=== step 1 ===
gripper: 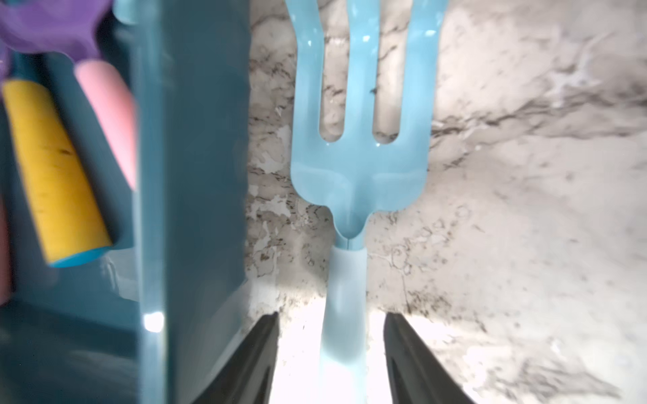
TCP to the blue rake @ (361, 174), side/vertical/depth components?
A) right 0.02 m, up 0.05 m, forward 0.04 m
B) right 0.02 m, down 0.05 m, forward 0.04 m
A
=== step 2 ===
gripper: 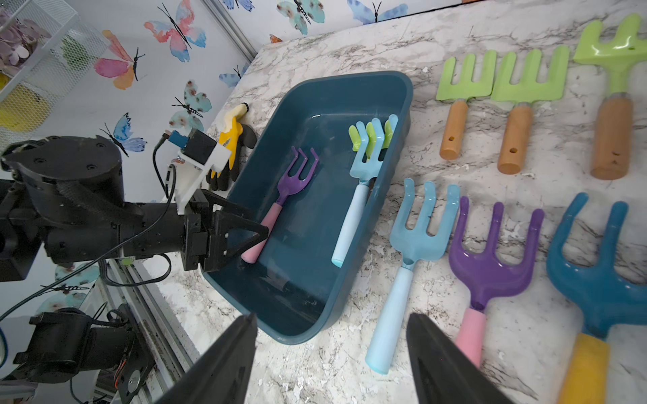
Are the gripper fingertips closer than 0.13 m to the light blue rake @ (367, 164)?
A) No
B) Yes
A
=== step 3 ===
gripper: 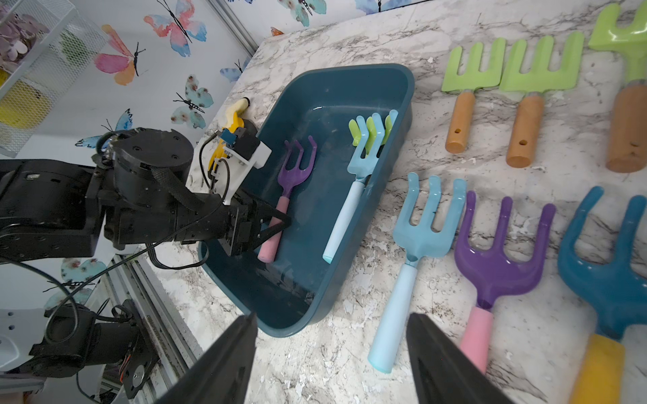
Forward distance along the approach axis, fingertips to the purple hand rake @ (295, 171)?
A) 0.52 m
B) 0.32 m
B
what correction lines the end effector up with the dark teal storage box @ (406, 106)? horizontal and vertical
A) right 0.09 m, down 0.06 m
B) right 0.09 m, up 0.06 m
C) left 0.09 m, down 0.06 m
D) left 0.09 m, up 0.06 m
B
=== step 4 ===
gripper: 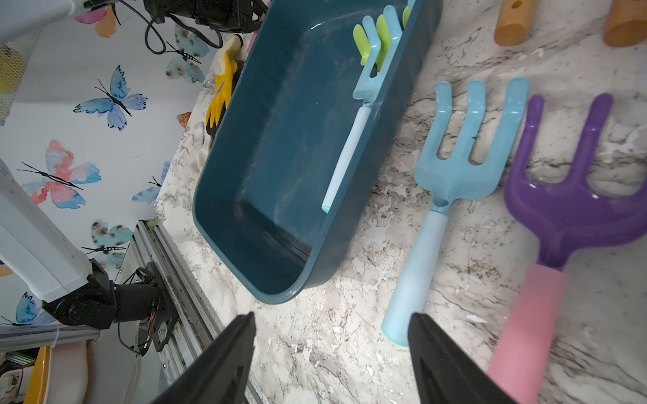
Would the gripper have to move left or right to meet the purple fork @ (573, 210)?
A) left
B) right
B
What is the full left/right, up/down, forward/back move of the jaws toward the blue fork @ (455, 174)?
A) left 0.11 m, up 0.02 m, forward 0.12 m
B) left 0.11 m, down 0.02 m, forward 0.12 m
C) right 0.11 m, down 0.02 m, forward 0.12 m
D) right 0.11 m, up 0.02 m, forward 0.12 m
D
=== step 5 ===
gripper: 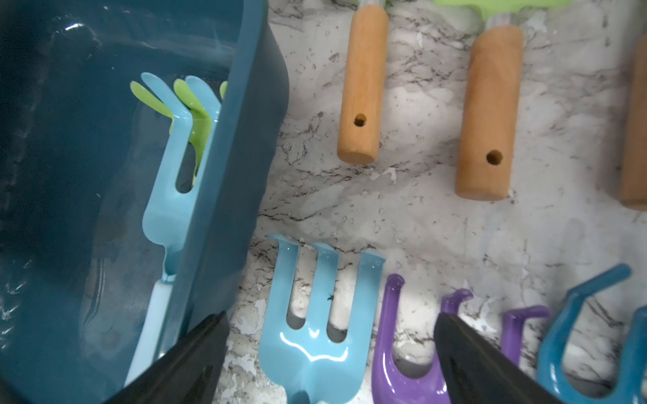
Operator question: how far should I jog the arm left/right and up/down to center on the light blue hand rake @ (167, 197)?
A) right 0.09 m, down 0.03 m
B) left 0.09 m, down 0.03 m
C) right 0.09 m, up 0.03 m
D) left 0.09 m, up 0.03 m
D
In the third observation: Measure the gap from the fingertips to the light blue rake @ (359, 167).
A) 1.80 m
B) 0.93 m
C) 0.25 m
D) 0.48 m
C
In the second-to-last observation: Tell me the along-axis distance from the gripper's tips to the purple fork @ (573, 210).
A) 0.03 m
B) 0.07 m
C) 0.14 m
B
